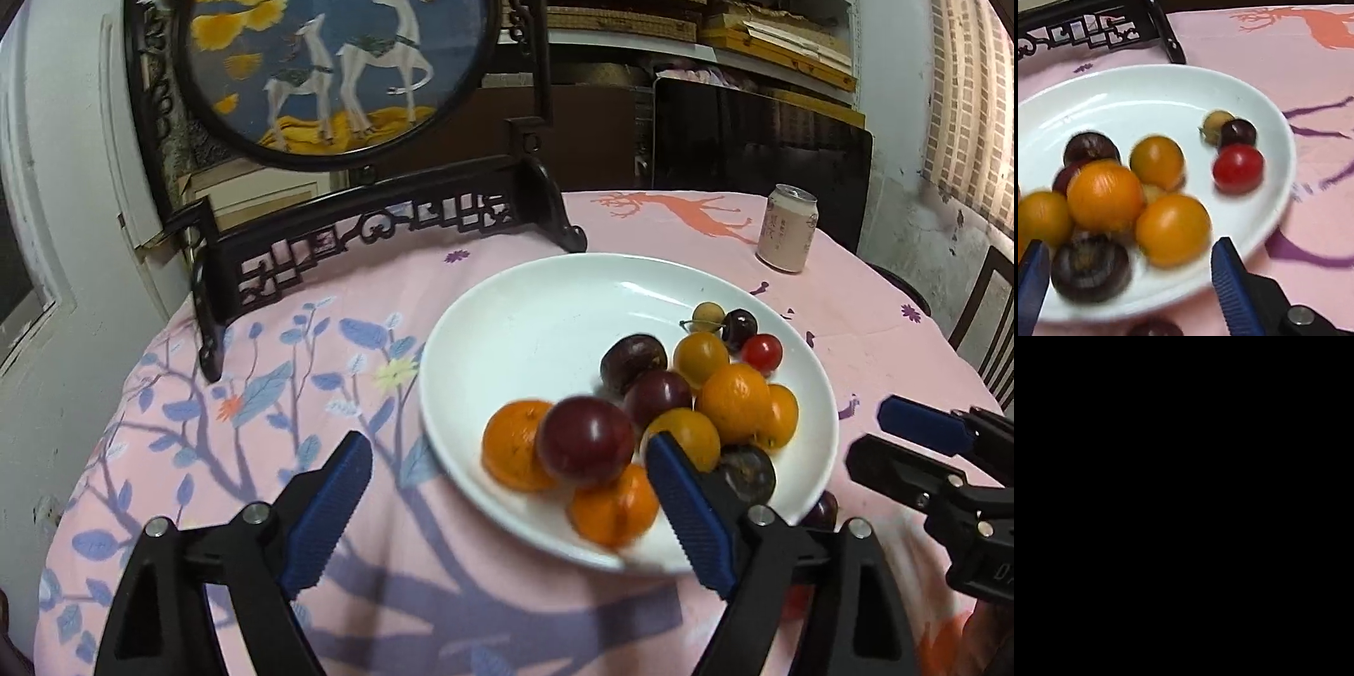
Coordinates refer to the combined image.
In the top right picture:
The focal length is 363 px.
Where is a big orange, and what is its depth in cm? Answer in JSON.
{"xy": [1106, 196], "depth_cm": 18.0}
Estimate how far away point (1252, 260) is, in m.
0.191
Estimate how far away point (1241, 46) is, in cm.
40.7
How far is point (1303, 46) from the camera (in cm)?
37.9
